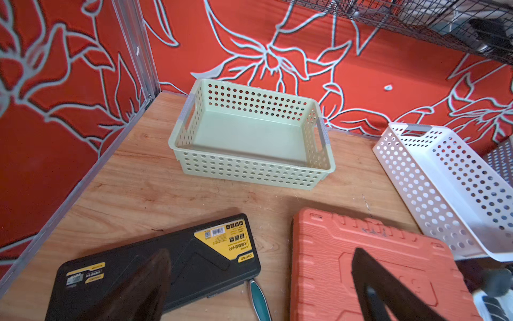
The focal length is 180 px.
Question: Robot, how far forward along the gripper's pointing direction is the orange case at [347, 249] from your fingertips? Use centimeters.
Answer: 11.8 centimeters.

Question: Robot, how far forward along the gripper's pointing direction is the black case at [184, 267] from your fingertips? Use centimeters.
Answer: 9.2 centimeters.

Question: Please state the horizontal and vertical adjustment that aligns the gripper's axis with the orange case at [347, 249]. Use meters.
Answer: 0.131 meters right; 0.152 meters down.

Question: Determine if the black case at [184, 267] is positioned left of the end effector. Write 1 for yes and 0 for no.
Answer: 1

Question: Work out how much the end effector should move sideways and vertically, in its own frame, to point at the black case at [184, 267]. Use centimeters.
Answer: 10.2 centimeters left; 15.2 centimeters down.

